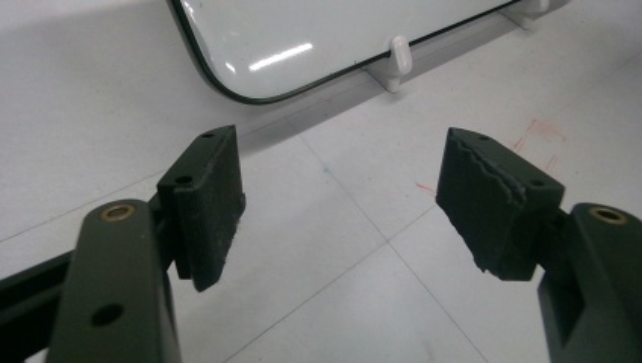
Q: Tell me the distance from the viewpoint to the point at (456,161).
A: About 9.8 cm
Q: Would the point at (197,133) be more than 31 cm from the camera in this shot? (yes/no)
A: No
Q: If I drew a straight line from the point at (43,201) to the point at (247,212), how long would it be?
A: About 9.0 cm
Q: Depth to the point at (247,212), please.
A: About 15.8 cm
